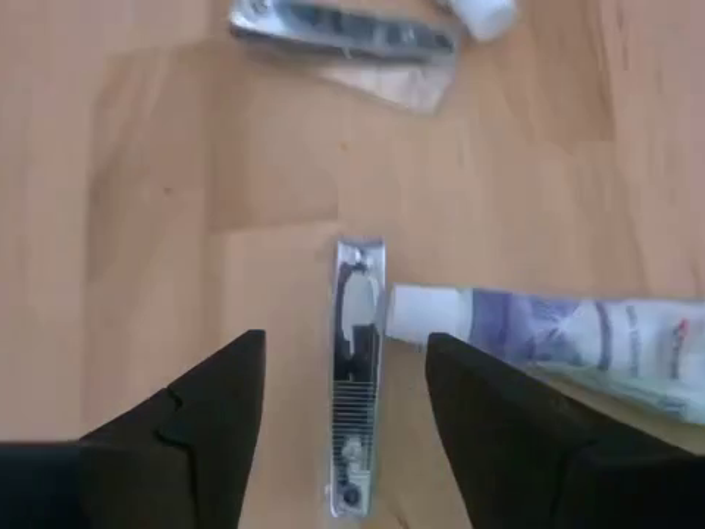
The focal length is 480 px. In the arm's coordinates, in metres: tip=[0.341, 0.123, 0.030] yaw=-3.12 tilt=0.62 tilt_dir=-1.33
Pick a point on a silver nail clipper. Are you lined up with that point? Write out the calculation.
Silver nail clipper: at (356, 373)
Spot straight below the gripper: (362, 356)
Offset right in the image ≈ -0.002 m
Offset up in the image ≈ -0.005 m
Image right, in the arm's axes = (cos(yaw), sin(yaw)) = (cos(-3.12), sin(-3.12)) = (-1.000, -0.022)
Image up, in the arm's axes = (-sin(yaw), cos(yaw)) = (0.022, -1.000)
Move = offset right × image right + offset up × image up = -0.002 × (-1.000, -0.022) + (-0.005) × (0.022, -1.000) = (0.002, 0.005) m
New position = tip + move = (0.341, 0.123) + (0.002, 0.005) = (0.343, 0.128) m
Length of the move = √(0.002² + 0.005²) = 0.005 m
Lined up (within 0.02 m)? 0.005 < 0.02, so yes
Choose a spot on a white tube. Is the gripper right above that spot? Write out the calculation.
White tube: at (579, 341)
Spot straight below the gripper: (362, 356)
Offset right in the image ≈ 0.056 m
Offset up in the image ≈ 0.003 m
Image right, in the arm's axes = (cos(yaw), sin(yaw)) = (cos(-3.12), sin(-3.12)) = (-1.000, -0.022)
Image up, in the arm's axes = (-sin(yaw), cos(yaw)) = (0.022, -1.000)
Move = offset right × image right + offset up × image up = 0.056 × (-1.000, -0.022) + 0.003 × (0.022, -1.000) = (-0.056, -0.004) m
New position = tip + move = (0.341, 0.123) + (-0.056, -0.004) = (0.285, 0.119) m
Length of the move = √((-0.056)² + (-0.004)²) = 0.056 m
Lined up (within 0.02 m)? 0.056 ≥ 0.02, so no
